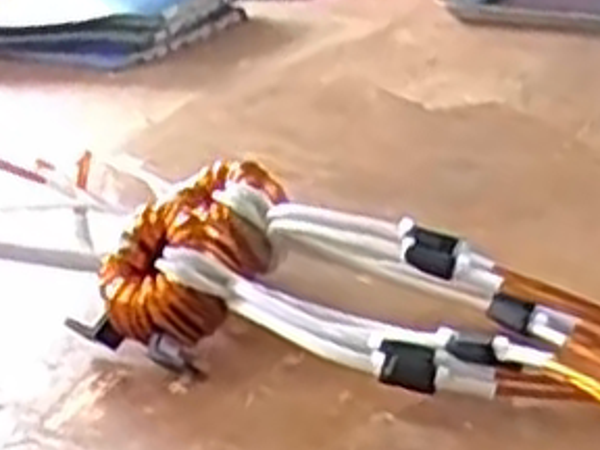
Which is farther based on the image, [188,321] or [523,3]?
[523,3]

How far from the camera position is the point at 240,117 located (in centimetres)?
123.5

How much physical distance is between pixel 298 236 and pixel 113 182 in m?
0.247

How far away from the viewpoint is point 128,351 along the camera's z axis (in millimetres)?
802

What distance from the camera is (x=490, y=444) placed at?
67.2 centimetres

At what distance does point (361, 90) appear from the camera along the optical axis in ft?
4.061

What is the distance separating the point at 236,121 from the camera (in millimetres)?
1226

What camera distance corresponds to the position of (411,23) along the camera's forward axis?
4.606ft

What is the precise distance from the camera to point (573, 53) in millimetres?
1234

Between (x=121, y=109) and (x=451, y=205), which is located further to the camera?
(x=121, y=109)

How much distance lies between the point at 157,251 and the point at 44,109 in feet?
1.827

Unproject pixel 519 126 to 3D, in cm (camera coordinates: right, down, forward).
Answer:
(18.6, -8.4, 109.6)

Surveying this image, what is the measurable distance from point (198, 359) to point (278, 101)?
0.534 meters

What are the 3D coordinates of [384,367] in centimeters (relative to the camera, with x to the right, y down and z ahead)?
(4.5, 7.6, 68.7)

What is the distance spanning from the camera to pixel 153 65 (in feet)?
4.711

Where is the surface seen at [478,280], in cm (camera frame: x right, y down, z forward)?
(10.5, 3.2, 75.5)

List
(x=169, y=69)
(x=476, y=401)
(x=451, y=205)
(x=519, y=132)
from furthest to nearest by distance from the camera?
(x=169, y=69), (x=519, y=132), (x=451, y=205), (x=476, y=401)

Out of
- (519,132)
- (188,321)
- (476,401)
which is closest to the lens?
(476,401)

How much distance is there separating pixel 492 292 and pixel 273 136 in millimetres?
446

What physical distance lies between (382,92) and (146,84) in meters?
0.295

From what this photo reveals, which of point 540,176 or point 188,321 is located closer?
point 188,321

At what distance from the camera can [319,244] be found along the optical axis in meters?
0.831

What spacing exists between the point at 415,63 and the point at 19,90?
0.419m
